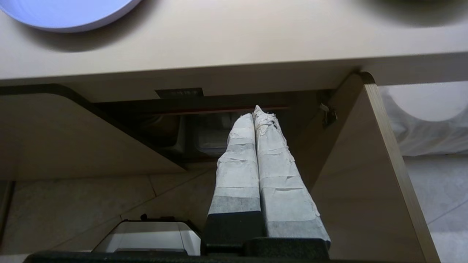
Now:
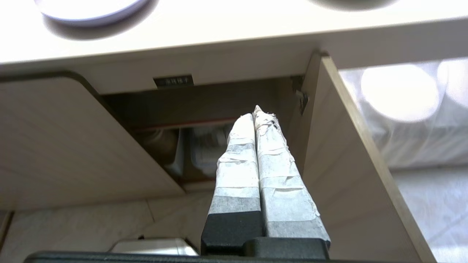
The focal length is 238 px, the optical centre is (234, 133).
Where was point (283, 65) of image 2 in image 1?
[313, 82]
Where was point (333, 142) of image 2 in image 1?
[362, 177]
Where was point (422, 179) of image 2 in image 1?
[426, 167]
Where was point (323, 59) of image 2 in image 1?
[366, 86]
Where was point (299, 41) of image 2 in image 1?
[340, 64]
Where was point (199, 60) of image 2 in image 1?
[213, 77]
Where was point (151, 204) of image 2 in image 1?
[152, 179]
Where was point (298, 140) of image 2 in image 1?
[315, 149]
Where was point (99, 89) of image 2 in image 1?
[92, 98]
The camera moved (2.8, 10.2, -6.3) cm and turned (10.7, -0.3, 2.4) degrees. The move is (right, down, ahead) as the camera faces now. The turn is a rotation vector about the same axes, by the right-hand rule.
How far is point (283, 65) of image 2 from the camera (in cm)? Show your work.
In image 1: (313, 82)
Lens distortion: small
Without the rotation = (313, 82) rotated by (-10.7, 0.3, -2.4) degrees = (311, 124)
Parallax in y = 124 - 65 = 59 px
Pixels from centre = 124 - 133 = -9 px
Depth = (focal length * move down - pixels from centre * move ahead) / parallax = (238 * 10.2 - (-9) * (-6.3)) / 59 = (2427.6 - 56.7) / 59 = 2370.9 / 59 = 40.2 cm
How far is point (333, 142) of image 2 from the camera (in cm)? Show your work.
In image 1: (362, 177)
Lens distortion: small
Without the rotation = (362, 177) rotated by (-10.7, 0.3, -2.4) degrees = (373, 219)
Parallax in y = 219 - 142 = 77 px
Pixels from centre = 219 - 133 = 86 px
Depth = (focal length * move down - pixels from centre * move ahead) / parallax = (238 * 10.2 - 86 * (-6.3)) / 77 = (2427.6 - (-541.8)) / 77 = 2969.4 / 77 = 38.6 cm
